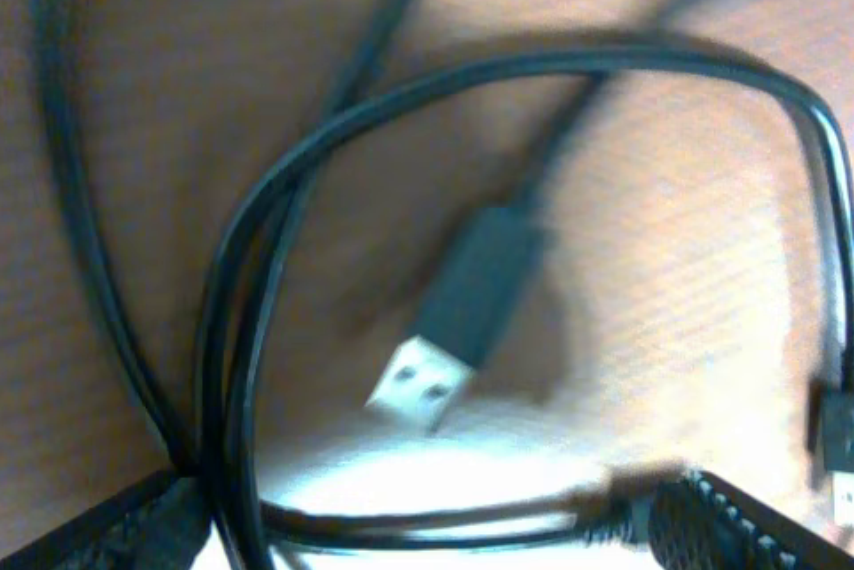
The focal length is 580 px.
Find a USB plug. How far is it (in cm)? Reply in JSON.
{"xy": [458, 325], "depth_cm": 10.2}
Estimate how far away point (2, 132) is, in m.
0.080
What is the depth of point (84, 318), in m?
0.087
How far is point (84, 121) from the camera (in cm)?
8.3
